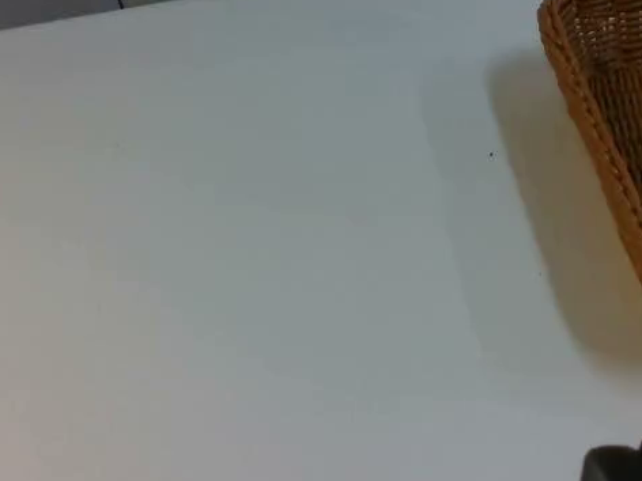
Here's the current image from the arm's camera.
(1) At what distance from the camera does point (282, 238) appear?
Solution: 547 millimetres
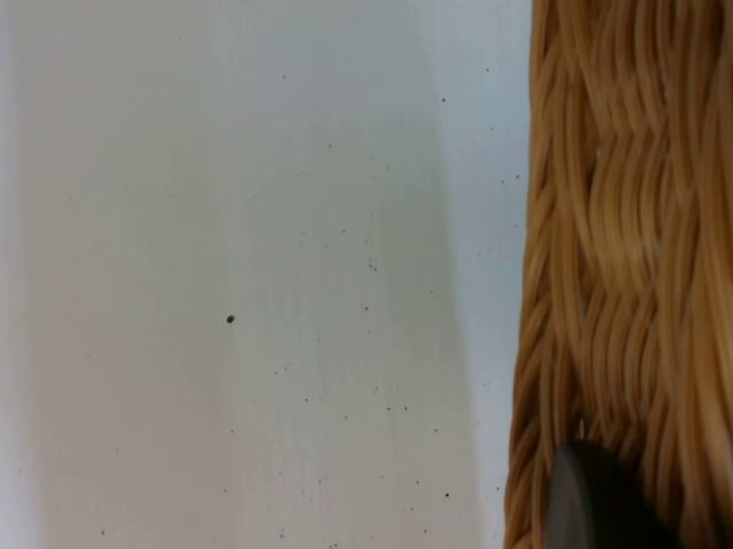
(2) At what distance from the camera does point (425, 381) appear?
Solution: 250 millimetres
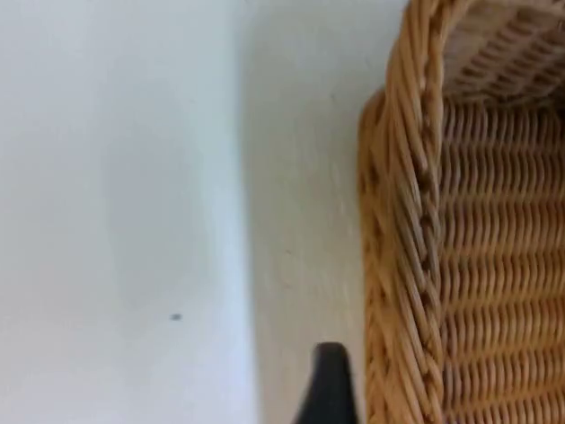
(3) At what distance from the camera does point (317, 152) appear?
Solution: 234 millimetres
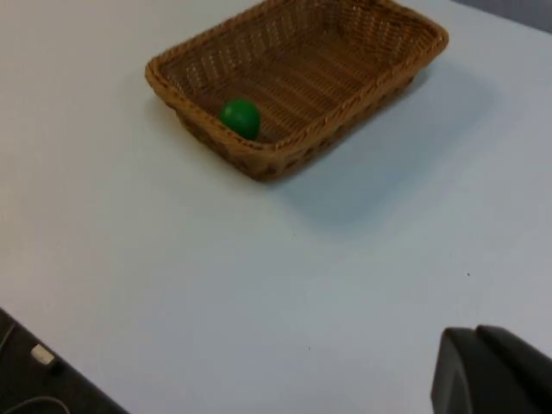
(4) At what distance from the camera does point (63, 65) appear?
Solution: 647 millimetres
